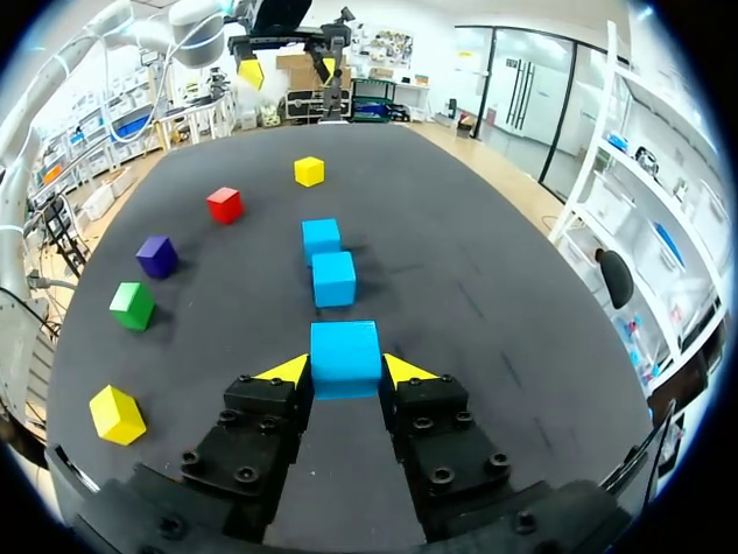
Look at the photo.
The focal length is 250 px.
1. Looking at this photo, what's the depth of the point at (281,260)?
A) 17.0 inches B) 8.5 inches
B
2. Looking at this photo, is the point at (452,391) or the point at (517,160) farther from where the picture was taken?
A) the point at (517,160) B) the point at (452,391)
A
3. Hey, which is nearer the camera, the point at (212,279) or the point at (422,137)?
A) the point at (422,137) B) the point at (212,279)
B
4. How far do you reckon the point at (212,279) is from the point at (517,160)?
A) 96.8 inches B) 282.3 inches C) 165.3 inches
C
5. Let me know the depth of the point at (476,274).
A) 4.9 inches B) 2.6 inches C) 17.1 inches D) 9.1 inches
D
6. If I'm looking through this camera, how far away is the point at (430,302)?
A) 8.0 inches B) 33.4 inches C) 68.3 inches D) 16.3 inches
A
